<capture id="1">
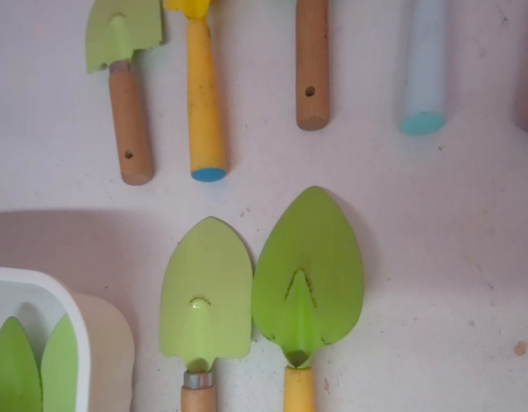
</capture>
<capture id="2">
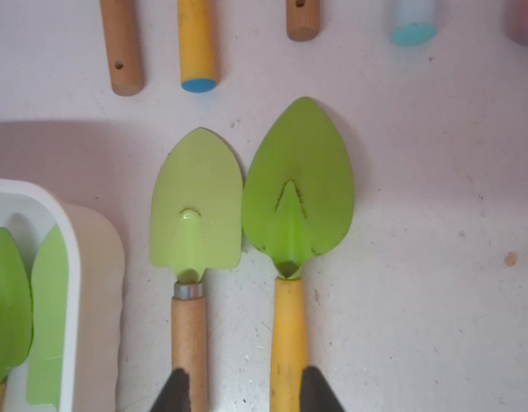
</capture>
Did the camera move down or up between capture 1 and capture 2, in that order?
Down
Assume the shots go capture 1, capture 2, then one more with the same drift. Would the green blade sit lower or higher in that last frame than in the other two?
Higher
